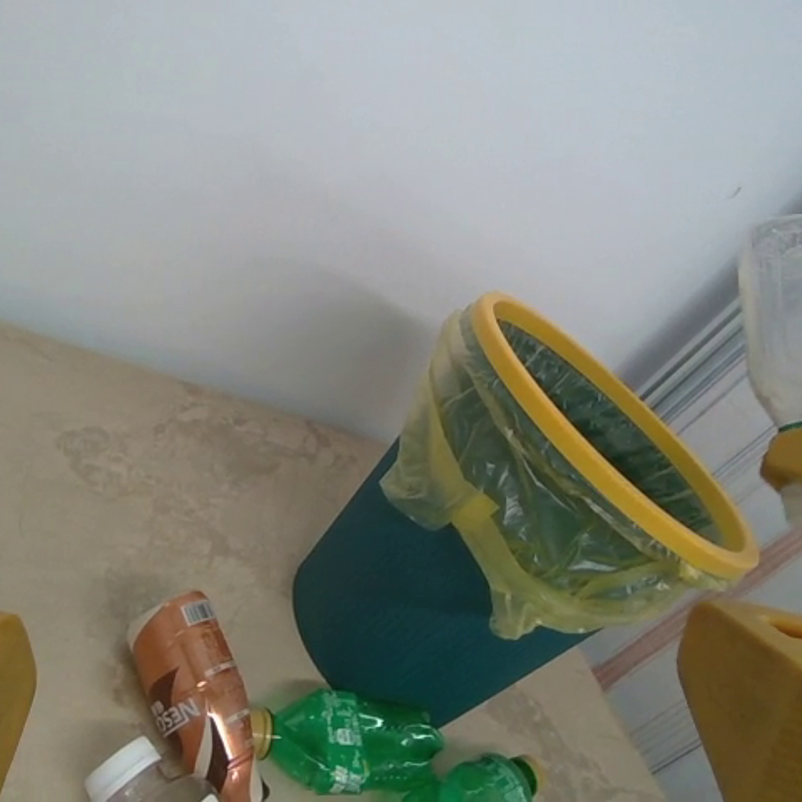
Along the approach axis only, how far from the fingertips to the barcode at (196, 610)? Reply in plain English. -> About 25.6 cm along the axis.
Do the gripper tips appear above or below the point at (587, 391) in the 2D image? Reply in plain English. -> In the 2D image, the gripper tips are below the point at (587, 391).
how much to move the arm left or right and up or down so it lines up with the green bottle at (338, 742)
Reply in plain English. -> That's 0.7 cm to the left and 34.8 cm down.
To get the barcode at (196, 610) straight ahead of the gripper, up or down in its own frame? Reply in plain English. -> To aim directly at the barcode at (196, 610), the end effector must shift, in its own frame, down.
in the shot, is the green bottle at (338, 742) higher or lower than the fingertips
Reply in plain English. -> The green bottle at (338, 742) is lower in the shot.
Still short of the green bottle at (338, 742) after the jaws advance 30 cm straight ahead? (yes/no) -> No
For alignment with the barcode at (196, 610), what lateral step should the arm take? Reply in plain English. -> Approximately 10.1 cm to the left.
